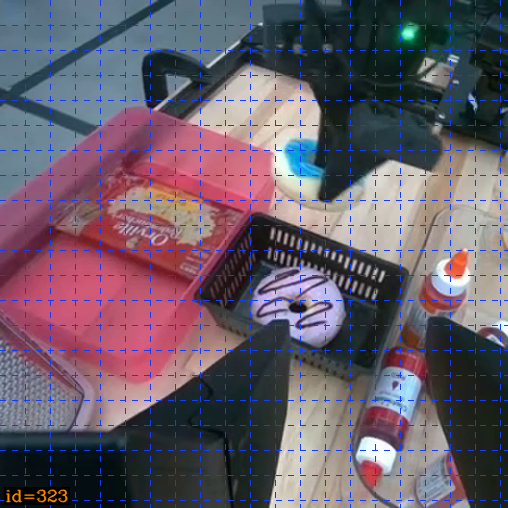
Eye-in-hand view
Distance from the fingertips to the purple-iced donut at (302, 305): 0.302 m.
